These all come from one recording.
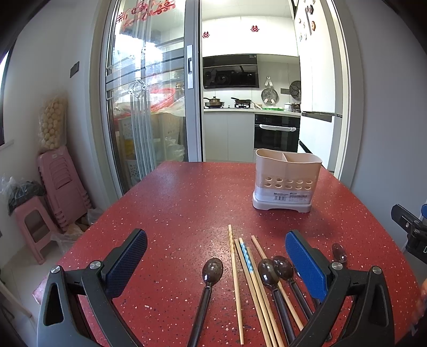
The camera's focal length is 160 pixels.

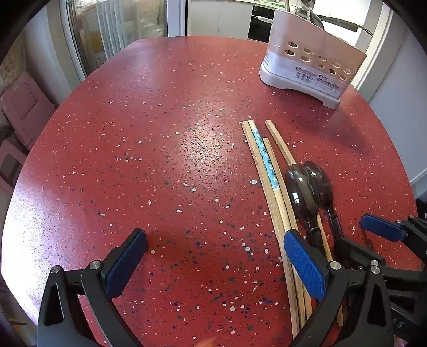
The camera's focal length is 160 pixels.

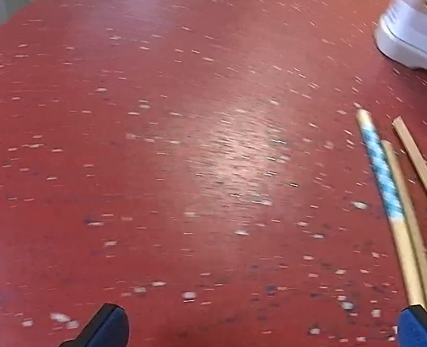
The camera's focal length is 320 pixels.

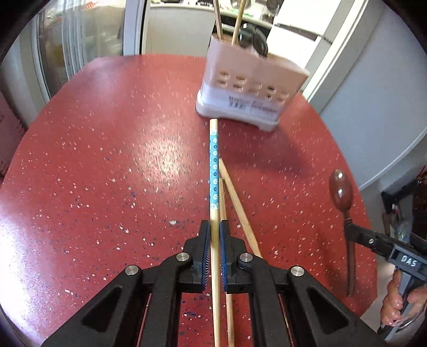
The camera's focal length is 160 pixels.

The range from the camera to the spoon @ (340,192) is 0.150 metres.
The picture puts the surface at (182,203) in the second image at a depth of 0.126 metres.
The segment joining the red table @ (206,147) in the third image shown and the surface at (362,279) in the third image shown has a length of 0.105 metres.
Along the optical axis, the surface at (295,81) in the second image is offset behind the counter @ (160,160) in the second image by 0.058 metres.
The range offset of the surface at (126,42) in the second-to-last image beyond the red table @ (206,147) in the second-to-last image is 0.063 metres.
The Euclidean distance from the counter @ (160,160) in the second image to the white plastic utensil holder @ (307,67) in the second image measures 0.239 metres.
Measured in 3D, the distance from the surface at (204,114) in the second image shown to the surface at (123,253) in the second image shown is 0.157 metres.
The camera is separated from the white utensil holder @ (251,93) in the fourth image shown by 0.201 metres.
